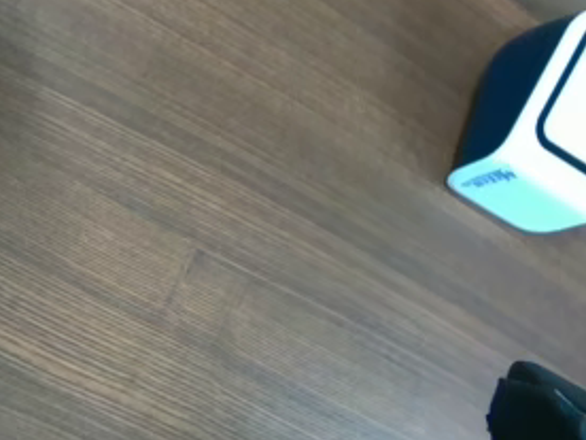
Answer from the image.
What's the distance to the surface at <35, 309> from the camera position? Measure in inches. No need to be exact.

14 in.

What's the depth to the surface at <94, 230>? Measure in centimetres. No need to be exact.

36 cm.

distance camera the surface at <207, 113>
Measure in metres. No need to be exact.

0.40 m.

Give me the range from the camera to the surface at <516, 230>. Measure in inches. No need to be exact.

20 in.

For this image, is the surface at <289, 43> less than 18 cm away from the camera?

No.

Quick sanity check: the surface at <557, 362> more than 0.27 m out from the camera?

Yes.

